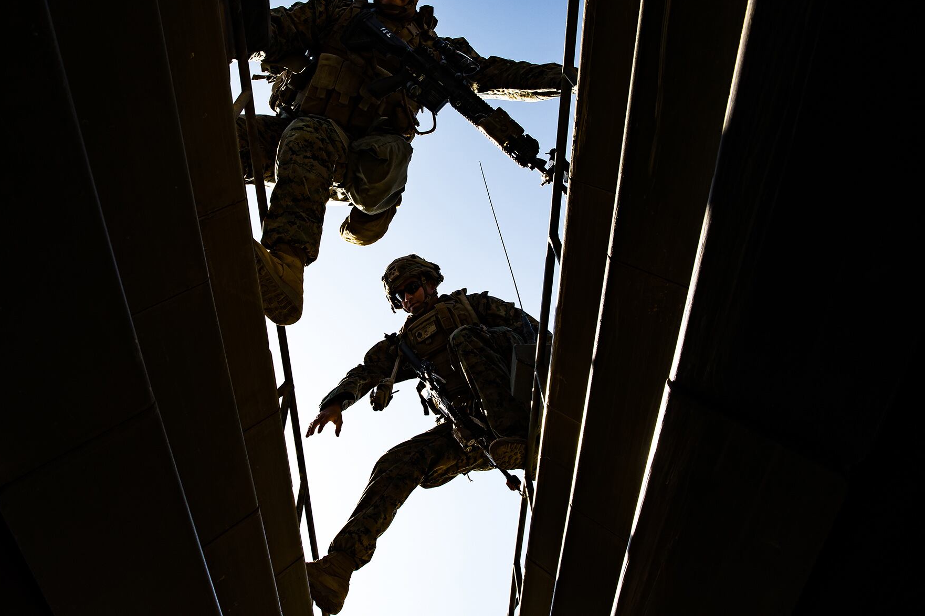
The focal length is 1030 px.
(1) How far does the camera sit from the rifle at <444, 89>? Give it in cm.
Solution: 335.0 cm
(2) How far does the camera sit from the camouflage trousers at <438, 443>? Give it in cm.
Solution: 420.7 cm
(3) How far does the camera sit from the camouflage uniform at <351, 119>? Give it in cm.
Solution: 333.1 cm
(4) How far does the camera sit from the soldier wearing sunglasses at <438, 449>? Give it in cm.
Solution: 417.1 cm
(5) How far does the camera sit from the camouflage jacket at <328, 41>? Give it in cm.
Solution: 336.1 cm
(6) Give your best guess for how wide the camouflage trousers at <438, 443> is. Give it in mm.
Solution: 371 mm
